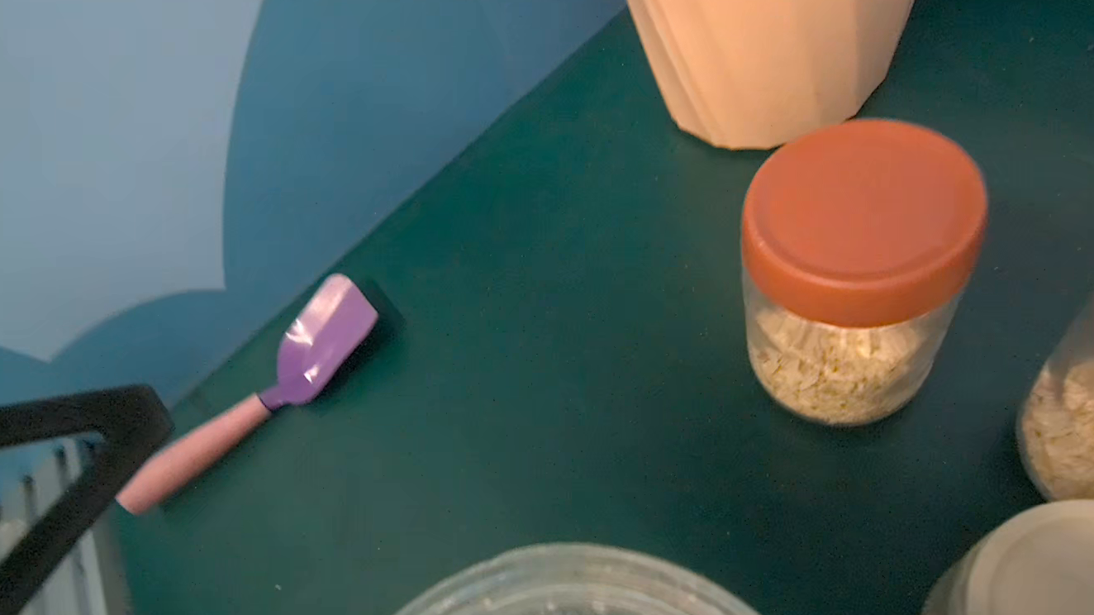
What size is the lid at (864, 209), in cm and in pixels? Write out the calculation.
Actual size ~ 8.0 cm
Opposite edges: (864, 119), (864, 326)
Size in pixels = 326 - 119 = 207 px
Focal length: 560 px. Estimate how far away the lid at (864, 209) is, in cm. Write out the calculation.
Distance from the camera = focal length * actual size / size in pixels = 560 * 8.0 / 207 = 21.6 cm
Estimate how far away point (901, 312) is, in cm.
19.8
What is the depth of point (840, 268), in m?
0.195
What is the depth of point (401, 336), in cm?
40.7
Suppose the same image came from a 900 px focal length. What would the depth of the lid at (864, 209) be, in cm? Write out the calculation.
Distance from the camera = focal length * actual size / size in pixels = 900 * 8.0 / 207 = 34.8 cm
